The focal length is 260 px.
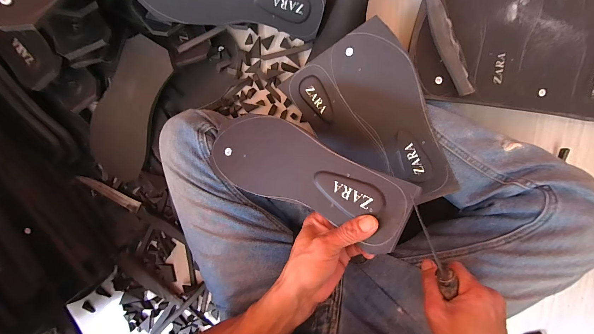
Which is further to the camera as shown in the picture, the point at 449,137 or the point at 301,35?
the point at 301,35

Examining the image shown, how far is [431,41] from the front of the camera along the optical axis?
1.272 ft

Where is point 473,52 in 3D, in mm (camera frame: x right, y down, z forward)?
(265, -171, 394)

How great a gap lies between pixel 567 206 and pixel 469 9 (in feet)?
0.993

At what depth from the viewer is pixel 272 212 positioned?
41.6 cm

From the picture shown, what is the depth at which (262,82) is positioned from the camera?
0.470 m

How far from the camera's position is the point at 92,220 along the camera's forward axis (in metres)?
0.523

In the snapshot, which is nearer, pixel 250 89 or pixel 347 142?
pixel 347 142

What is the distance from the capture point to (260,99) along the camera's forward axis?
478 mm

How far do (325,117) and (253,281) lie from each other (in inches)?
10.68

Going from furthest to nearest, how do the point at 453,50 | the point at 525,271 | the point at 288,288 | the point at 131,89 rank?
the point at 131,89
the point at 453,50
the point at 525,271
the point at 288,288

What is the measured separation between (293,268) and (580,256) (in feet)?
1.052

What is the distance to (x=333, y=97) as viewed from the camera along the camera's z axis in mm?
404

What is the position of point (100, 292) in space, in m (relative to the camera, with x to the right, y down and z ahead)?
(-0.415, 0.264, 0.555)

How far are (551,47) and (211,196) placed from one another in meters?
0.555

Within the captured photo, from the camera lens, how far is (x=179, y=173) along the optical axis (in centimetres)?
36.7

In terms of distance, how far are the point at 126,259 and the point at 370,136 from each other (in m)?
0.532

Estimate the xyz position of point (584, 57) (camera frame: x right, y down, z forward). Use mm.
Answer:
(447, -170, 408)

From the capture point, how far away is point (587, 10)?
40.1 cm

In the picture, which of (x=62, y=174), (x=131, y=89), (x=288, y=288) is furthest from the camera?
(x=62, y=174)

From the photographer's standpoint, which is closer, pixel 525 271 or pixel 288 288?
pixel 288 288

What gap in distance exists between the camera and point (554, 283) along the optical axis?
31.1cm

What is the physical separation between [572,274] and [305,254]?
1.030 ft
